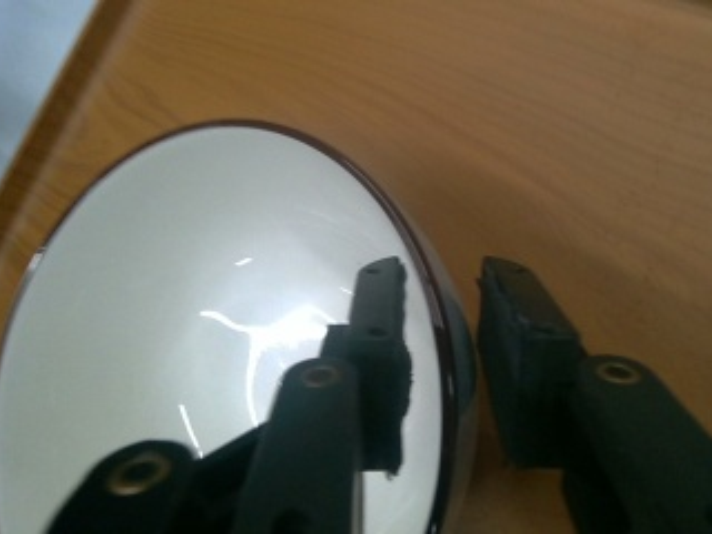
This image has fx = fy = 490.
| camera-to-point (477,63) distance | 0.15 m. |
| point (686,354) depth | 0.11 m. |
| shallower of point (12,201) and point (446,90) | Point (446,90). |
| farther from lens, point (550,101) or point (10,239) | Point (10,239). |
